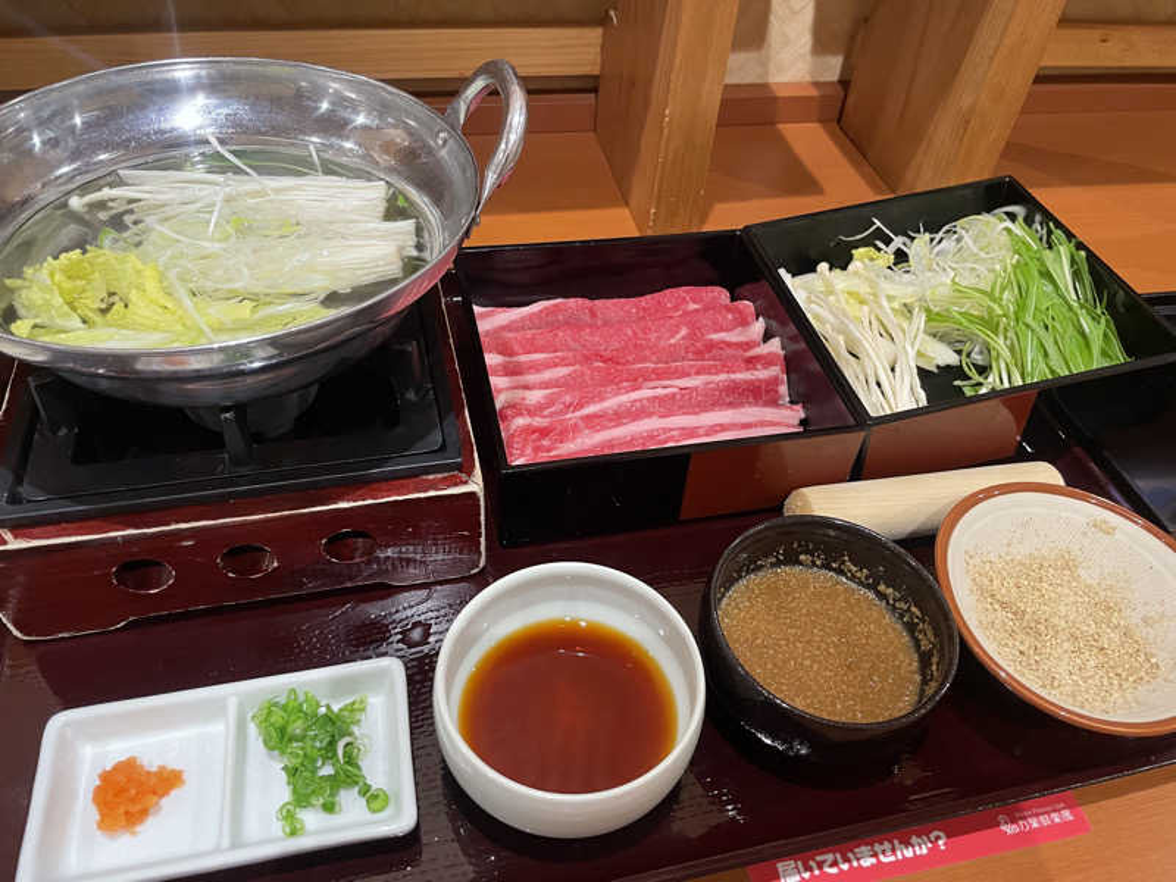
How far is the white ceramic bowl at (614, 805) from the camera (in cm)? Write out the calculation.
Endpoints: (568, 562), (568, 839)
Physical size ≈ 12.6 cm
Size in pixels = 839 - 562 = 277 px
Focal length ≈ 960 px
Depth = focal length × physical size / size in pixels = 960 × 12.6 / 277 = 43.7 cm
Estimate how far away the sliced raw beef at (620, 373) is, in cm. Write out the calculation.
Endpoints: (492, 388), (783, 364)
Physical size ≈ 18.2 cm
Size in pixels = √((783 - 492)² + (388 - 364)²) = 292 px
Depth = focal length × physical size / size in pixels = 960 × 18.2 / 292 = 59.8 cm
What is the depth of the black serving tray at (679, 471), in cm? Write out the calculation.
Endpoints: (464, 389), (844, 389)
Physical size ≈ 21.6 cm
Size in pixels = 844 - 464 = 380 px
Depth = focal length × physical size / size in pixels = 960 × 21.6 / 380 = 54.6 cm
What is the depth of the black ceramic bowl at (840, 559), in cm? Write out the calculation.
Endpoints: (701, 639), (959, 639)
Physical size ≈ 12.3 cm
Size in pixels = 959 - 701 = 258 px
Depth = focal length × physical size / size in pixels = 960 × 12.3 / 258 = 45.8 cm
